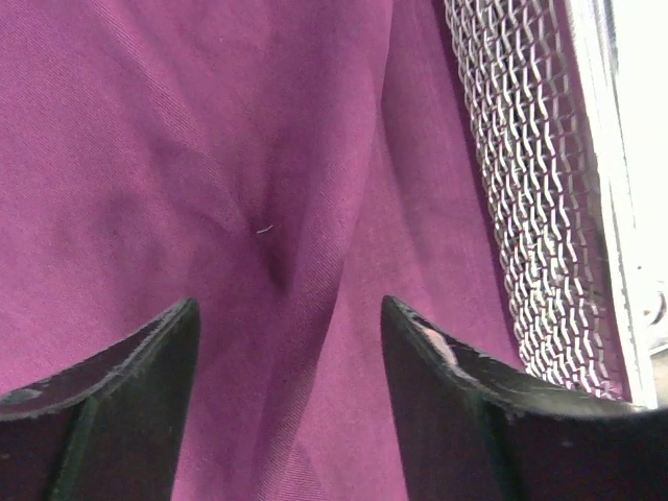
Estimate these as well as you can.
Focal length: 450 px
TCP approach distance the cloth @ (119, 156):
4.3 cm.
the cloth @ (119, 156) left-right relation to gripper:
Left.
